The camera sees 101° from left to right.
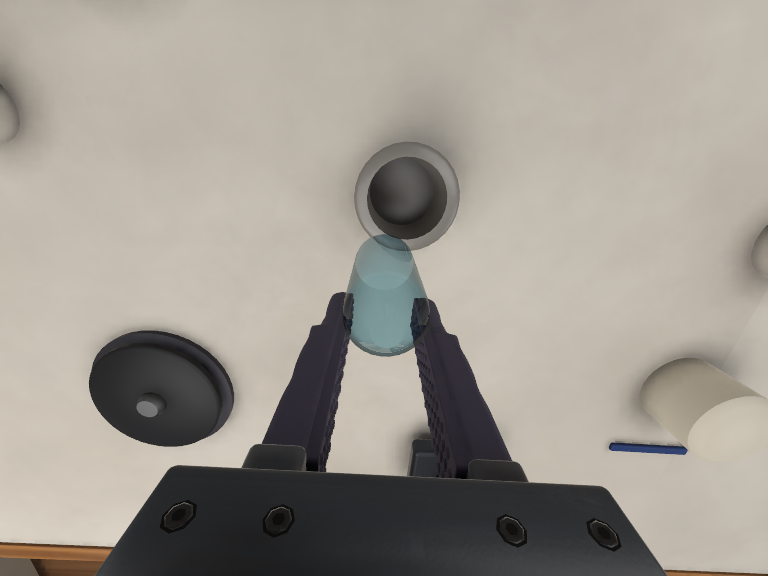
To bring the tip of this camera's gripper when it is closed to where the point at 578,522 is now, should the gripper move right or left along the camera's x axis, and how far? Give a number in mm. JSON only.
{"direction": "right", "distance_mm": 33}

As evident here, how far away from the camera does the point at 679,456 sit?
1.745 feet

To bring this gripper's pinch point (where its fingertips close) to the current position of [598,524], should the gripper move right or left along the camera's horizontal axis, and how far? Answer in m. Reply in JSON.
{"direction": "right", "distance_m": 0.036}

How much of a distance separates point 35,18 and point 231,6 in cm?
19.3

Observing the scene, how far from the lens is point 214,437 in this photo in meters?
0.508

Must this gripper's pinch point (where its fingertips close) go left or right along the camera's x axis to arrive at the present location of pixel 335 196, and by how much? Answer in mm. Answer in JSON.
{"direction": "left", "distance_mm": 57}

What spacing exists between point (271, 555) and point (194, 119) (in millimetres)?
415

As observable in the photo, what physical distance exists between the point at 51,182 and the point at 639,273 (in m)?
0.726

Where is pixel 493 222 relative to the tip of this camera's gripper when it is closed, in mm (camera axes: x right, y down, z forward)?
(134, -92, 216)

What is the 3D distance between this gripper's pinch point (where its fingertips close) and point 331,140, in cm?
25.9

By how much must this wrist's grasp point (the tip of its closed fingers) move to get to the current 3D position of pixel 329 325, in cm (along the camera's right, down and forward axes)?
(-2.1, 0.4, -4.0)

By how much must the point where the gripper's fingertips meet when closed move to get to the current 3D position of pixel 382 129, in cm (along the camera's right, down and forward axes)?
(-0.1, -18.6, 17.8)

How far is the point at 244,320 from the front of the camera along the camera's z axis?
1.413 feet

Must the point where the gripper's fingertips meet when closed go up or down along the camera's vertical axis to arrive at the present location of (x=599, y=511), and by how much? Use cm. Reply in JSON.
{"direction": "down", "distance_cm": 2.7}

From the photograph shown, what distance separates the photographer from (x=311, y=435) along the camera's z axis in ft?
0.254

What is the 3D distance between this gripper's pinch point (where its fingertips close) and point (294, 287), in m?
0.272

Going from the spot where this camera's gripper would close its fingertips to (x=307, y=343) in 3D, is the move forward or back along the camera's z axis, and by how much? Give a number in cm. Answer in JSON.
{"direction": "back", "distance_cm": 5.3}

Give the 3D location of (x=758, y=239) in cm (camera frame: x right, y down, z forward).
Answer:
(46.7, -6.1, 39.2)

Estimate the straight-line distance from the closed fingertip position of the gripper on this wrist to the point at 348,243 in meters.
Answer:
0.238

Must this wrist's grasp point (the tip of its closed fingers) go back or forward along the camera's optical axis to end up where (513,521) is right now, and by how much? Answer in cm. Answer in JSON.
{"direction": "back", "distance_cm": 11.6}
